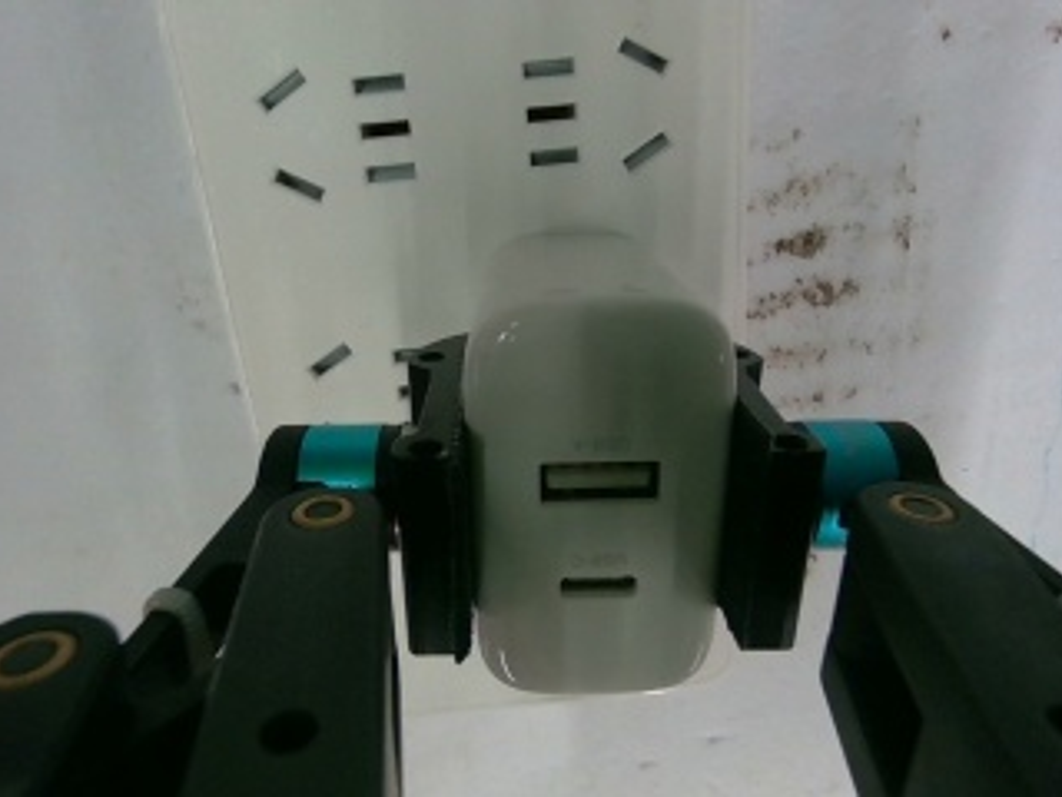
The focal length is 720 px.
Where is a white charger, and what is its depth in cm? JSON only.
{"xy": [599, 360], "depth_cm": 8.3}
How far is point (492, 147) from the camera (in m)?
0.110
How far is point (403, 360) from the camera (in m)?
0.121
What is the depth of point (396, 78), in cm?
10.6
